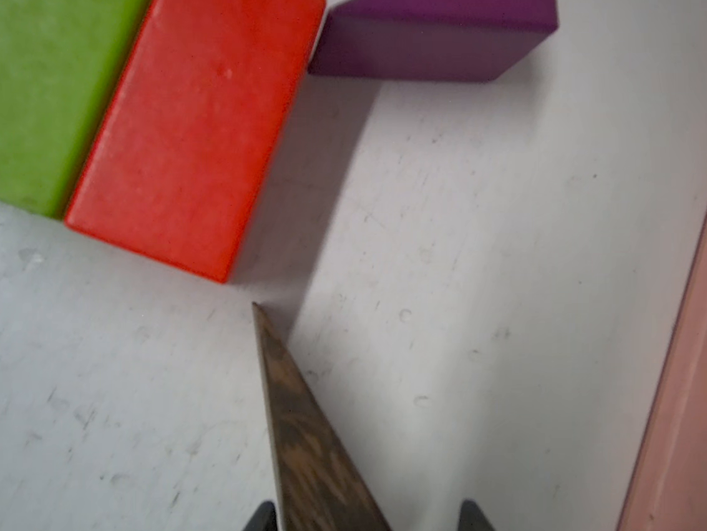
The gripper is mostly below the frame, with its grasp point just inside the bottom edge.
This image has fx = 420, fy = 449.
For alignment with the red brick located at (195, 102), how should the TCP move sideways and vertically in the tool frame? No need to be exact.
You'd go 3 centimetres left and 8 centimetres up.
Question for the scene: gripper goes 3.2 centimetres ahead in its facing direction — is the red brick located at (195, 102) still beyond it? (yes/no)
No
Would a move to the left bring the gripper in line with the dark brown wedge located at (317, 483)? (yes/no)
Yes
